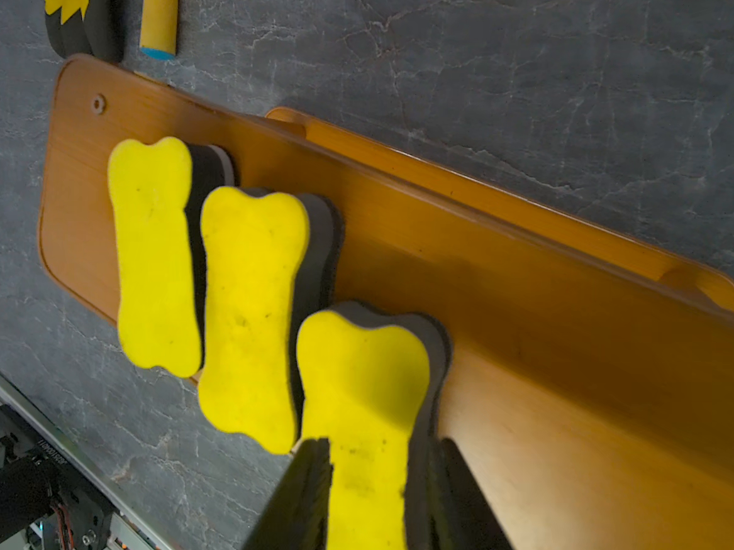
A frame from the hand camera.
* **the yellow eraser at (266,234) left or right of hand:** Left
* **vertical aim offset for the yellow eraser at (266,234), gripper frame:** 1.3 inches up
* **fingertip advance needed to reach the yellow eraser at (266,234):** 1.6 inches
